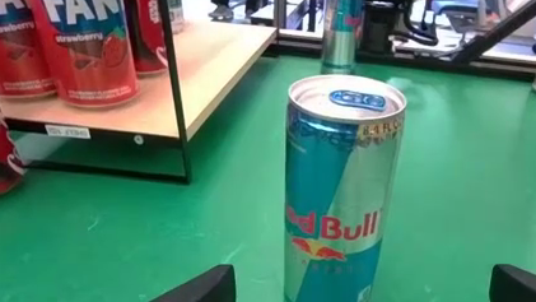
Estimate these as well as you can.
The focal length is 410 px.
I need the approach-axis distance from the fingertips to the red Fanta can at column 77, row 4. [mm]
238
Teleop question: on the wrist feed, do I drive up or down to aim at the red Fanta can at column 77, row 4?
up
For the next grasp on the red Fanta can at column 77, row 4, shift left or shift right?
left
